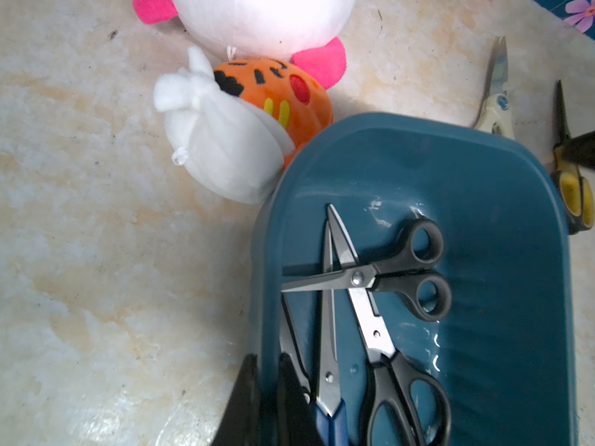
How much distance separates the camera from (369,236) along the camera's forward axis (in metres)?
0.168

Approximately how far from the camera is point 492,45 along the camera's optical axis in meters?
0.305

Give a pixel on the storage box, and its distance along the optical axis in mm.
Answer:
(485, 193), 153 mm

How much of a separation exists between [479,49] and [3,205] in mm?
437

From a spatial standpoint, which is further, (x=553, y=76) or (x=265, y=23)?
(x=553, y=76)

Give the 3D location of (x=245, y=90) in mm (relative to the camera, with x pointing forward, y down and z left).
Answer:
(129, -65, 28)

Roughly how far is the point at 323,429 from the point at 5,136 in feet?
0.817

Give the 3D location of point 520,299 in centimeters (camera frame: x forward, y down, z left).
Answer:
(14.7, 3.8, -11.8)

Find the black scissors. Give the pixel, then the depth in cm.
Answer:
(408, 270), 16.5 cm

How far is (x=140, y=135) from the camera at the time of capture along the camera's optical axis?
0.521 feet

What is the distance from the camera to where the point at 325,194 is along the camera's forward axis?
0.158 m

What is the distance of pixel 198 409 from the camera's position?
0.144 m

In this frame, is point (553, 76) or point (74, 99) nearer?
point (74, 99)

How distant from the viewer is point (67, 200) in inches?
5.43

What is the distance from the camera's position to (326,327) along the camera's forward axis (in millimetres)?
145

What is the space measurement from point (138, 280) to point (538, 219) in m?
0.221

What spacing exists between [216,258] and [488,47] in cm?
36.1

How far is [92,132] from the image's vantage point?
149mm

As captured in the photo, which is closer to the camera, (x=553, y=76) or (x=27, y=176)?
(x=27, y=176)
